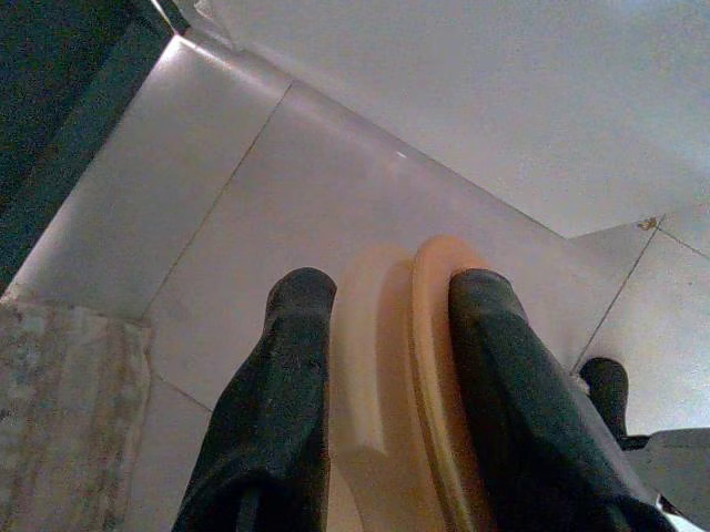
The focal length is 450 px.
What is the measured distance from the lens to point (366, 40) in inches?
17.93

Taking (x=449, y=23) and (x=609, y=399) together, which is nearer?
(x=449, y=23)

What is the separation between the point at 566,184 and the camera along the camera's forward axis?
50.3cm

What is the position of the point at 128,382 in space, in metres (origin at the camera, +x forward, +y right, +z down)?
(0.665, -0.339, 0.173)

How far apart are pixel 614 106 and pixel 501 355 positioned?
0.35 metres

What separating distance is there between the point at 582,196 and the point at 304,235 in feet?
1.24

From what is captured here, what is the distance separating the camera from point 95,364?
2.193 feet

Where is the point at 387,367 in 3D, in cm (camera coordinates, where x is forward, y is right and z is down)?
(7.4, 0.5, 1.6)

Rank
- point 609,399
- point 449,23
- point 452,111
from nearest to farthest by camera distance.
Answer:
point 449,23
point 452,111
point 609,399

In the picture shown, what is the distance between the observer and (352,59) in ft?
1.69

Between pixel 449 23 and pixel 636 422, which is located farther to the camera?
pixel 636 422

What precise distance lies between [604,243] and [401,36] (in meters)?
0.44

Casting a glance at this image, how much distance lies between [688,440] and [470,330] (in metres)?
0.46

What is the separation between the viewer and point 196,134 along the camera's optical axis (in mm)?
704

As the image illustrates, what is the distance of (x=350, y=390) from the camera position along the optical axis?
7.1 cm

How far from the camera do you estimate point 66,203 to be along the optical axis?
700 mm

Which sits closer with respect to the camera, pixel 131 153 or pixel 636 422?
pixel 636 422

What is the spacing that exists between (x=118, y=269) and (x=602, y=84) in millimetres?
666

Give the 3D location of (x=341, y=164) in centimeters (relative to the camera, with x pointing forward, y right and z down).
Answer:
(68.7, -2.5, -15.4)

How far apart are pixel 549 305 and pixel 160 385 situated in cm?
57.9

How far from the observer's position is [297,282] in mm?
83

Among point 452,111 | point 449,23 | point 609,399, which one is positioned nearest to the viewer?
point 449,23

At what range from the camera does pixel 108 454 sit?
2.145 ft
